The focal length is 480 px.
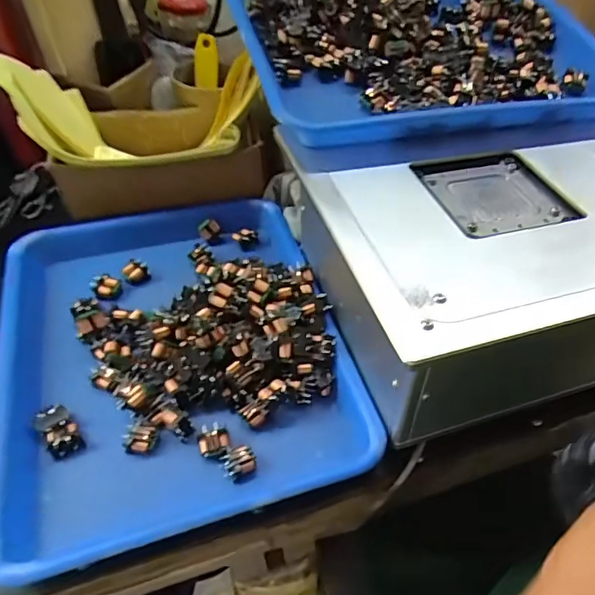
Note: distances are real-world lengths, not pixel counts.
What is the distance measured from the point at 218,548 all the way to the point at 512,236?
0.927 ft

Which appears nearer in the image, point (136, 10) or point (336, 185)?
point (336, 185)

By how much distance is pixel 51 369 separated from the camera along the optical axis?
39.4 centimetres

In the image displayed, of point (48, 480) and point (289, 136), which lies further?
point (289, 136)

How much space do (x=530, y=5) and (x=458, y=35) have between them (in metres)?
0.085

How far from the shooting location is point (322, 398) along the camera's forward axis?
365 mm

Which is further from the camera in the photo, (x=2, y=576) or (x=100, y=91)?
(x=100, y=91)

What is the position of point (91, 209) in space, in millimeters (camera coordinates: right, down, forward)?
(-203, -83, 538)

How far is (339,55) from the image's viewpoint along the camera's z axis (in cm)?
43.7

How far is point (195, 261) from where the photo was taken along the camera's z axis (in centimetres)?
48.9

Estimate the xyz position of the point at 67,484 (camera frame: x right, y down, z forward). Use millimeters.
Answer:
(-150, 127, 329)

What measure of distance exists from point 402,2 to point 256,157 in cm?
19.1

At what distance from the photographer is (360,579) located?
1.158 feet

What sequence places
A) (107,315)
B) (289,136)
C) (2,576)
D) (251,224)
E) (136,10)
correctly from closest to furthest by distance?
(2,576)
(289,136)
(107,315)
(251,224)
(136,10)

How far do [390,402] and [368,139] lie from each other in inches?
7.86

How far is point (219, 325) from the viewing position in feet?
1.202

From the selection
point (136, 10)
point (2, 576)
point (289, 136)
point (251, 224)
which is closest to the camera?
point (2, 576)

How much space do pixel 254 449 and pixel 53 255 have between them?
0.953ft

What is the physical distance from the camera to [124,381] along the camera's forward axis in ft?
1.257

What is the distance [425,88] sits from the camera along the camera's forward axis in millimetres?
409

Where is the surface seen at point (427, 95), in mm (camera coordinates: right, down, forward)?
(110, -160, 401)

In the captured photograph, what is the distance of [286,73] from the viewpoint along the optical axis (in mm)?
427

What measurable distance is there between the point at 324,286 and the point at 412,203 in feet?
0.371
